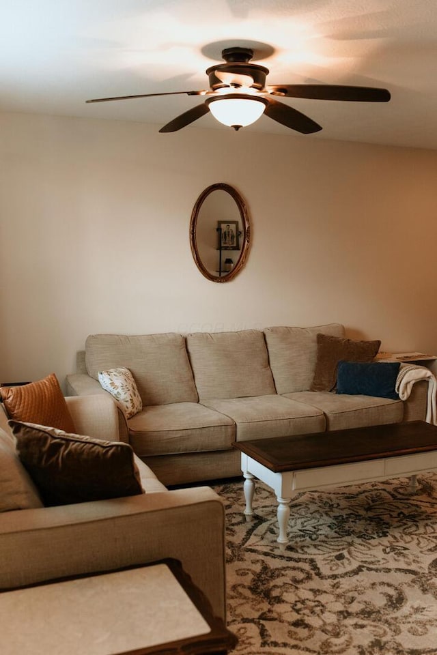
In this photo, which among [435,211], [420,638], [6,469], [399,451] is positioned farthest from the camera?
[435,211]

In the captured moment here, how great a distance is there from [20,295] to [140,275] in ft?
2.88

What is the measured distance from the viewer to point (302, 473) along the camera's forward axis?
3080mm

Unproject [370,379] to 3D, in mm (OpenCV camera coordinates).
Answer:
(1115, 383, 4562)

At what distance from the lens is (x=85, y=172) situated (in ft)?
14.7

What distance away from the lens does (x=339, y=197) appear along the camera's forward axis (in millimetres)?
5328

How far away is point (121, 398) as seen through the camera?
3881 millimetres

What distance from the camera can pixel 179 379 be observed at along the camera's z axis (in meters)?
4.46

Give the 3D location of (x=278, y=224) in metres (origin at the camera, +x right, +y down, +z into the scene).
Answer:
(0.49, -0.85, 5.13)

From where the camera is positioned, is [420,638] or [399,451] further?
[399,451]

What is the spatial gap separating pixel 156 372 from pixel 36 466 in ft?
7.98

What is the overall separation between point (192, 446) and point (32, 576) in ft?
6.81

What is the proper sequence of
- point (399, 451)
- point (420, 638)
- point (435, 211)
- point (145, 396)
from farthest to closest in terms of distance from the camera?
point (435, 211), point (145, 396), point (399, 451), point (420, 638)

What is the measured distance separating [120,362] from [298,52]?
7.58 ft

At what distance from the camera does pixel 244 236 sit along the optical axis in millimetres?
5012

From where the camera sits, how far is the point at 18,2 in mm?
2514

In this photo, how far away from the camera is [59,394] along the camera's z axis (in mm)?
3164

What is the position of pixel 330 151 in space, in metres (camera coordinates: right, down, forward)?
(0.94, -1.49, 5.26)

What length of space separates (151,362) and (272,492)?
4.15ft

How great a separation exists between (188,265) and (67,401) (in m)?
1.84

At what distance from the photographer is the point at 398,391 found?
451cm

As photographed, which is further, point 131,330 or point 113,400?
point 131,330

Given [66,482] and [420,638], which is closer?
[66,482]
